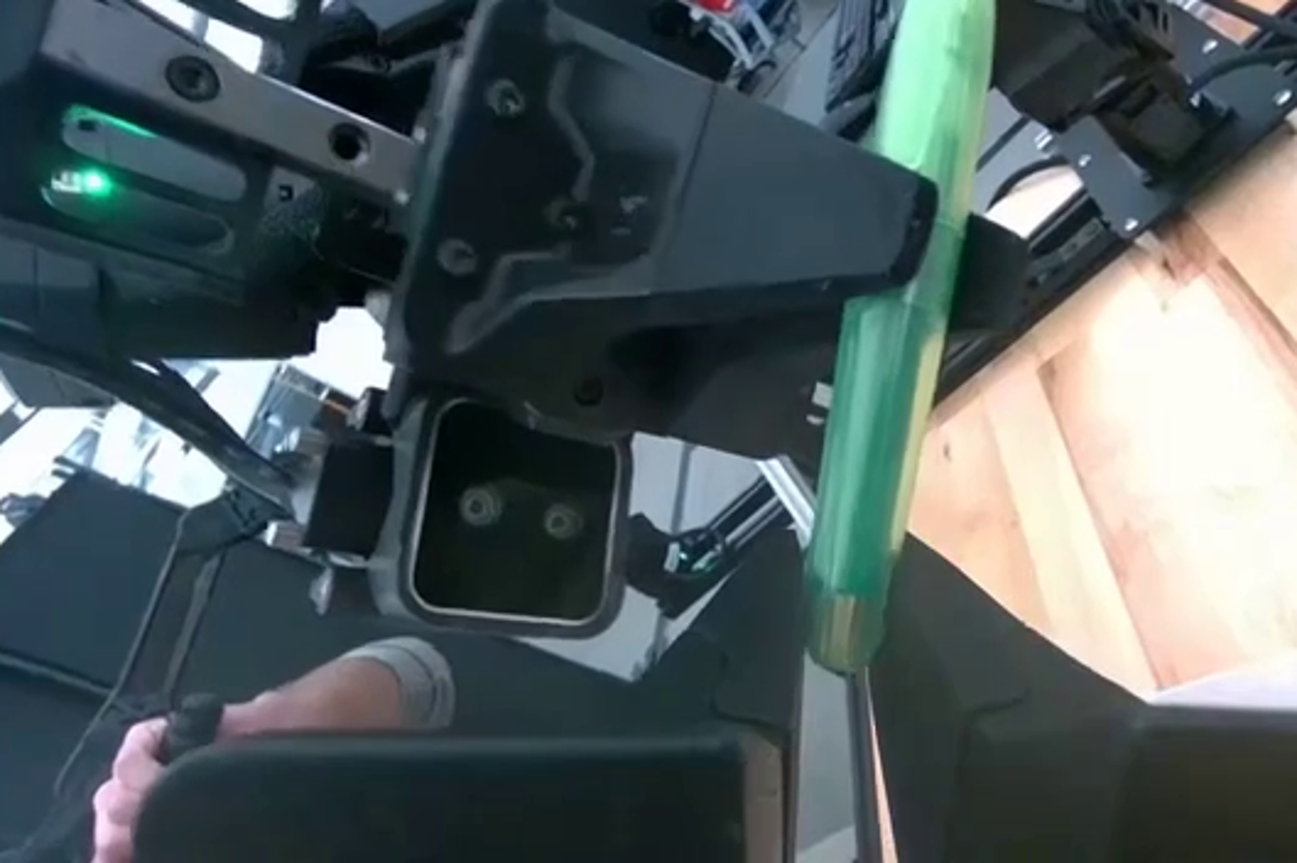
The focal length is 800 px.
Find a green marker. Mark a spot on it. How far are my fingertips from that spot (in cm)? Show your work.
Where the fingertips would meet: pixel (827, 561), depth ≈ 10.9 cm
Green marker: pixel (940, 62), depth ≈ 8.9 cm
Ahead = object depth - fingertip depth = 8.9 - 10.9 = -2.0 cm
Right of the fingertips ≈ 1.1 cm
Down from the fingertips ≈ -6.0 cm
Distance = sqrt(ahead^2 + right^2 + down^2) = sqrt((-2.0)^2 + 1.1^2 + (-6.0)^2) = 6.4 cm
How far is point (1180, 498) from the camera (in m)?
0.424
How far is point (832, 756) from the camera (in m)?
0.550
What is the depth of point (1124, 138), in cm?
51.9
